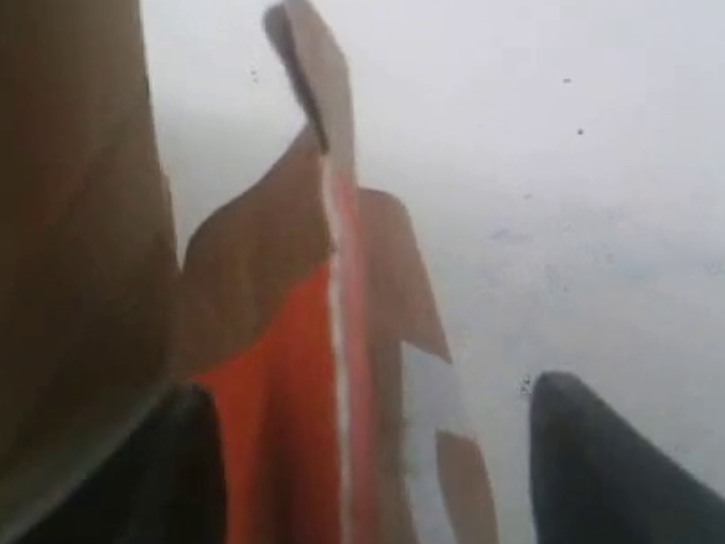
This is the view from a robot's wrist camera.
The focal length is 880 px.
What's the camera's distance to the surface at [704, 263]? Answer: ~30.3 centimetres
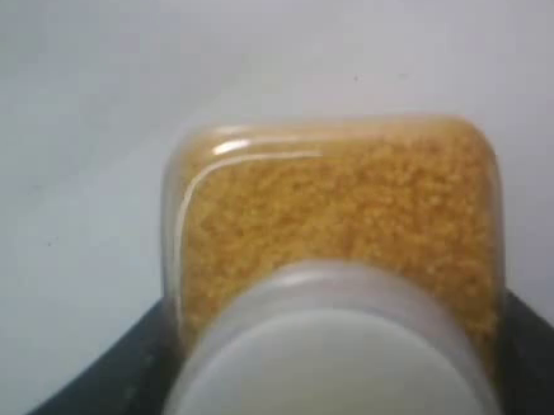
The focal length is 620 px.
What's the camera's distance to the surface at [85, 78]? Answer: ~24.9 centimetres
